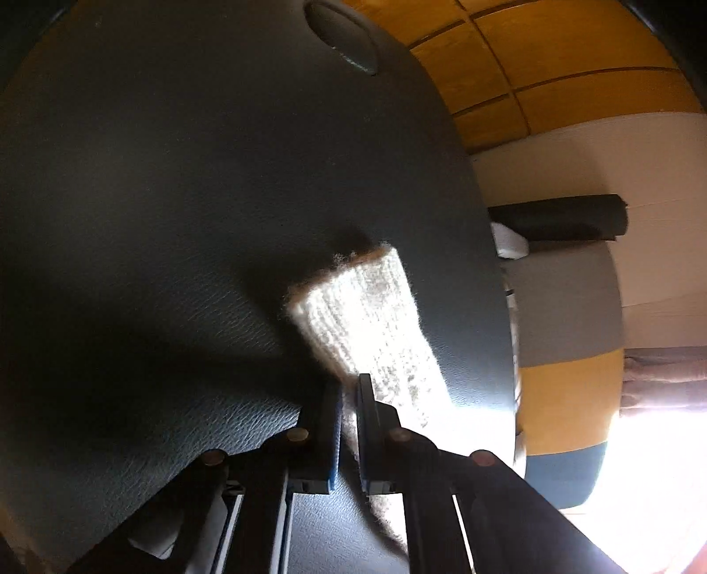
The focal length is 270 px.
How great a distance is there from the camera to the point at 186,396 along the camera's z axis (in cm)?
8.6

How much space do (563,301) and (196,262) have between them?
94.9 cm

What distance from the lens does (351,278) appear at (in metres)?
0.14

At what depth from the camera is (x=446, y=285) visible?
0.24 m

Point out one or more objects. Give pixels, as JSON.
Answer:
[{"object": "wooden floor", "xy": [552, 66]}]

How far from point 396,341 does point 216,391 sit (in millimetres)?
103

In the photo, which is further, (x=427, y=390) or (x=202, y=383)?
(x=427, y=390)

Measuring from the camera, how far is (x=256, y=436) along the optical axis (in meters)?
0.10

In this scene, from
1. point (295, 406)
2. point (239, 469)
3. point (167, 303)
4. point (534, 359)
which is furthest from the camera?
point (534, 359)

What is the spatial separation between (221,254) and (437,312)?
0.575 feet

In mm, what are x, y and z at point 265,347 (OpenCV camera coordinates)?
(-35, 18, 112)

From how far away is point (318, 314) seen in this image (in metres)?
0.13

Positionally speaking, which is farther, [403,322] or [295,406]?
[403,322]

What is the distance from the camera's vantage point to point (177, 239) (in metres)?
0.09

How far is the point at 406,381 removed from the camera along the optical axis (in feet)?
0.54

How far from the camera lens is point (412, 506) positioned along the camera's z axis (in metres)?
0.05

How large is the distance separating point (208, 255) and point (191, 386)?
0.05m

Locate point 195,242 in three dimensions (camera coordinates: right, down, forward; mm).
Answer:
(-61, -26, 95)
